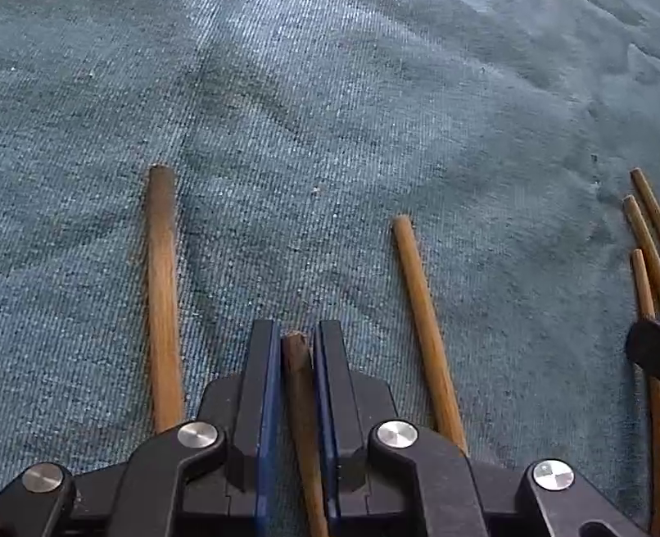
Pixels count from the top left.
Prompt: Compute the depth of the spot at pixel [153, 338] in camera coordinates.
Response: 4.6in

Prompt: From the camera's point of view, which is nearer: the spot at pixel [219, 362] or the spot at pixel [632, 173]?
Response: the spot at pixel [219, 362]

Prompt: Has the spot at pixel [61, 224] got more than 9in of space between it and the camera?
Response: no

Prompt: What's the 3D distance the spot at pixel [219, 362] to the spot at pixel [296, 386]?
Response: 0.8in

Prompt: When you look at this picture and think about how far things are from the camera, which would you say is nearer, the spot at pixel [296, 386] or the spot at pixel [437, 304]?
Response: the spot at pixel [296, 386]

Prompt: Straight-line distance, the spot at pixel [381, 120] to the spot at pixel [437, 304]?
Response: 2.5in

